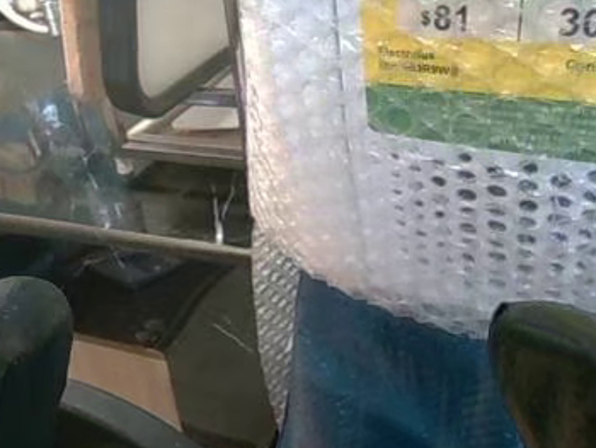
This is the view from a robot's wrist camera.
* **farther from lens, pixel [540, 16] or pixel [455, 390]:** Pixel [455, 390].
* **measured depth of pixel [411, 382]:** 24.4 centimetres.
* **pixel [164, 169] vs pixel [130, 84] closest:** Pixel [130, 84].
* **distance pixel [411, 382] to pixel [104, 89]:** 22.3 centimetres.
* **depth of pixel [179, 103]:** 39.0 centimetres.
